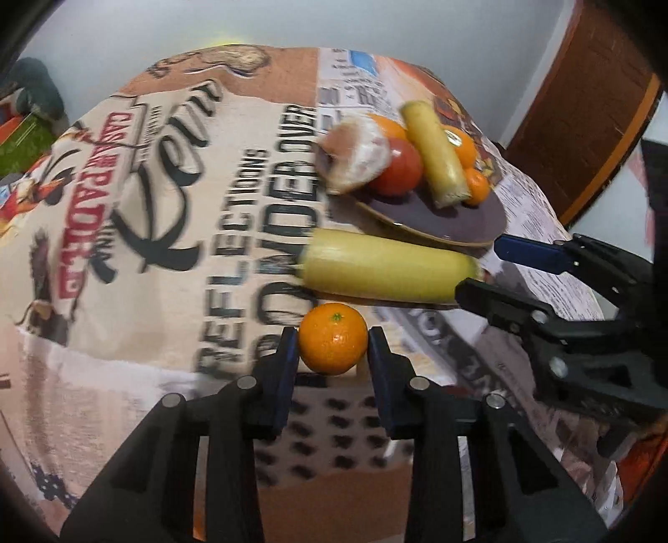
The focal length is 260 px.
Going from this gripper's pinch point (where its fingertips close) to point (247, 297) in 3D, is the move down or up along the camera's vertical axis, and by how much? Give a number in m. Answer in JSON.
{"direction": "up", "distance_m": 0.019}

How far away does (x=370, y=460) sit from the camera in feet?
0.33

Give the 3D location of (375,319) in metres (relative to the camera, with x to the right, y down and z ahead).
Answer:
(0.024, 0.029, 0.147)

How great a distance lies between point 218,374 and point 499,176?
379mm

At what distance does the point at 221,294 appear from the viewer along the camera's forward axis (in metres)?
0.14

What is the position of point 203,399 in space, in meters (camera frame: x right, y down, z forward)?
(-0.043, 0.042, 0.068)

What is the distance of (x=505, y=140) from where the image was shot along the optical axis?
1.63 metres

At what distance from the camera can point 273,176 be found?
0.20 meters

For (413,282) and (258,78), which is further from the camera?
(258,78)

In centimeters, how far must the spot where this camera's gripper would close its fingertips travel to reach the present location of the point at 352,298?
3.0

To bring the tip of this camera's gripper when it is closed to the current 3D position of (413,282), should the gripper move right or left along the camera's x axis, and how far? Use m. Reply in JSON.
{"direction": "right", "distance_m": 0.044}

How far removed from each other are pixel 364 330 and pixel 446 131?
0.22m

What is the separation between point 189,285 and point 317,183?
0.12m

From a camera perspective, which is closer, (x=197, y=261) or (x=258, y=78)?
(x=197, y=261)

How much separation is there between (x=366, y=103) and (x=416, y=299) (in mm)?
305

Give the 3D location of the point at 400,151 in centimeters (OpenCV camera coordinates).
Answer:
(4.9, -8.8, 17.4)

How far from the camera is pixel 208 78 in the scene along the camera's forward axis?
0.24 metres

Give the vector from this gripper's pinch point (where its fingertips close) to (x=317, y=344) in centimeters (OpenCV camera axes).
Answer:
(-0.7, -0.3, -2.4)

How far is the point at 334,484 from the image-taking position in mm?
89

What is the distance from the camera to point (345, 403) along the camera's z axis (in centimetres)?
11.5

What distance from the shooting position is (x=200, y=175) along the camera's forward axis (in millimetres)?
187

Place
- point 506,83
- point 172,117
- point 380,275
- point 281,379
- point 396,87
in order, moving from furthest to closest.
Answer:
point 506,83, point 396,87, point 172,117, point 380,275, point 281,379

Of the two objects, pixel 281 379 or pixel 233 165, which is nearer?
pixel 281 379

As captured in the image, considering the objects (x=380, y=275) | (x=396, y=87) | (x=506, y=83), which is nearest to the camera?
(x=380, y=275)

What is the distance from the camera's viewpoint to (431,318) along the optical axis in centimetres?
15.4

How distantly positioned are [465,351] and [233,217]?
17.7 centimetres

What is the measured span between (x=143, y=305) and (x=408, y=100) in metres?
0.43
